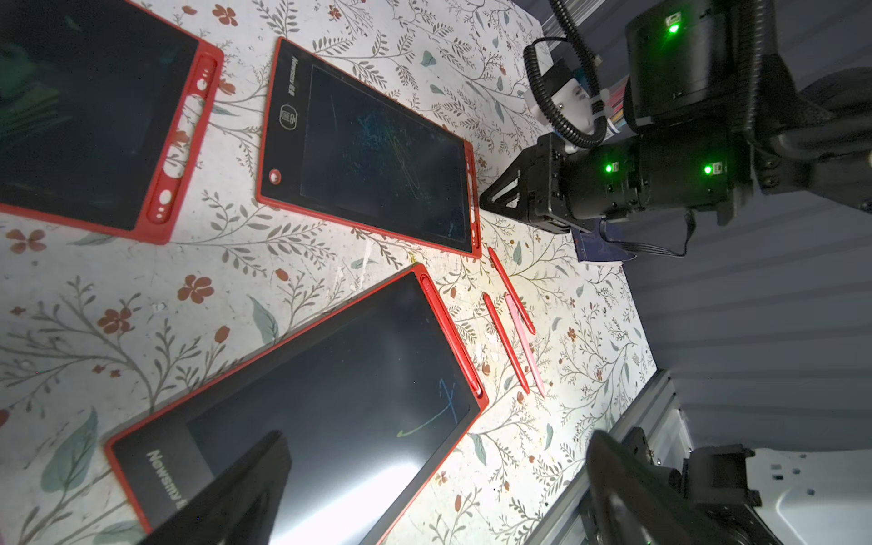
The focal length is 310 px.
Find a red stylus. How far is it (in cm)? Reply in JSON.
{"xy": [488, 303], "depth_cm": 33.0}
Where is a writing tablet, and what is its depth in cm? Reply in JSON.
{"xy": [110, 80], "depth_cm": 17.6}
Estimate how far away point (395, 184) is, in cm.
29.1
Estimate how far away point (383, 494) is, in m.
0.215
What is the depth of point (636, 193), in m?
0.220
